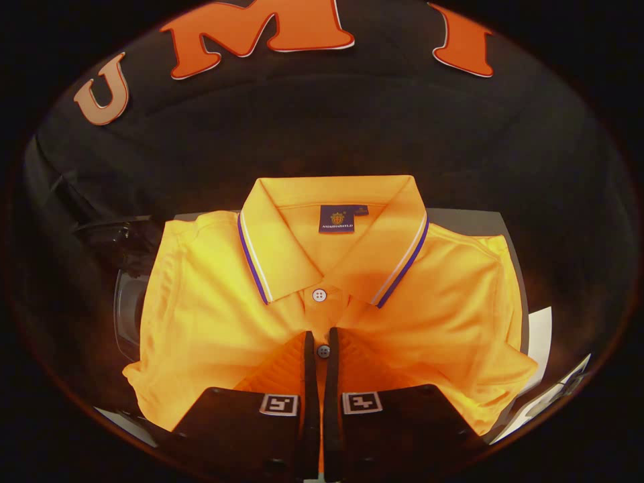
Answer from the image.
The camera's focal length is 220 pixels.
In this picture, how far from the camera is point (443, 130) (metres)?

0.418 m

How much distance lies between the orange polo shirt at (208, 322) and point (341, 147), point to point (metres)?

0.516 m

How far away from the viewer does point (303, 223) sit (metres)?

0.236 m

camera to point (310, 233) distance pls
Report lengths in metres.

0.230 m

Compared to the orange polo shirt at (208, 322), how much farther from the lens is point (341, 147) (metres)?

0.339 m

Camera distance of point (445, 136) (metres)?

0.434 m

